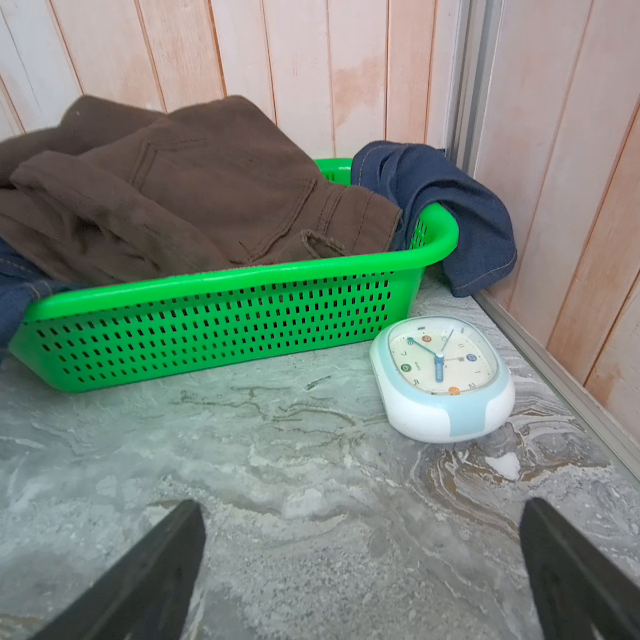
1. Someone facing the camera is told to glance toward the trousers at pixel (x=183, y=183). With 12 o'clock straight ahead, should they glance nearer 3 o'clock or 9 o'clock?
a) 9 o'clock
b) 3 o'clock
b) 3 o'clock
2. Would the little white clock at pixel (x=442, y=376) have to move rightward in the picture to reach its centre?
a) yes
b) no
b) no
